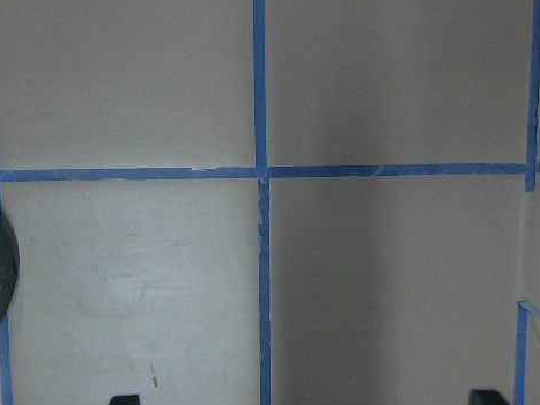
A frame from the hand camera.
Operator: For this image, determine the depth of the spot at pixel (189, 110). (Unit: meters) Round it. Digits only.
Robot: 0.47
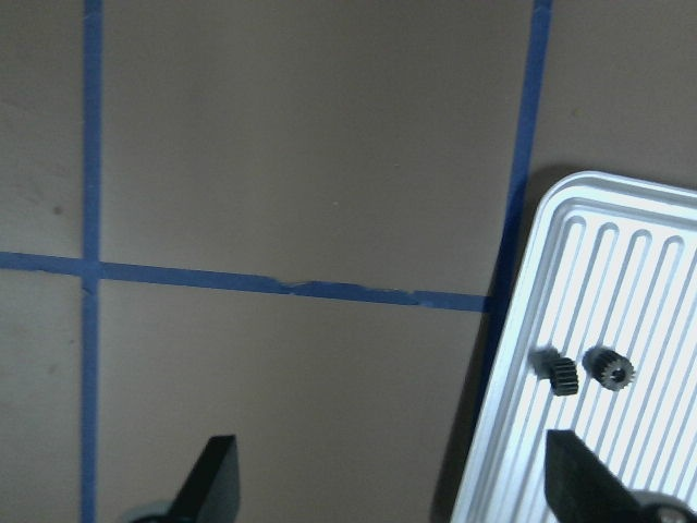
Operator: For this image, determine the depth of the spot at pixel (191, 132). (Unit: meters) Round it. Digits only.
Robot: 0.28
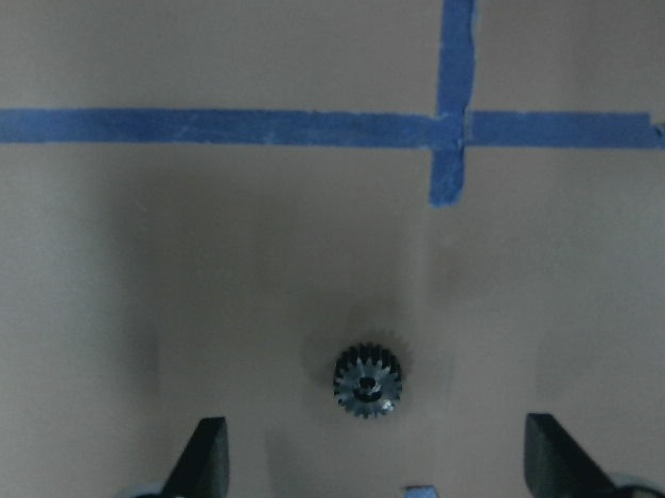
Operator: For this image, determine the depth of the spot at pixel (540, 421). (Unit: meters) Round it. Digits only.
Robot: 0.14
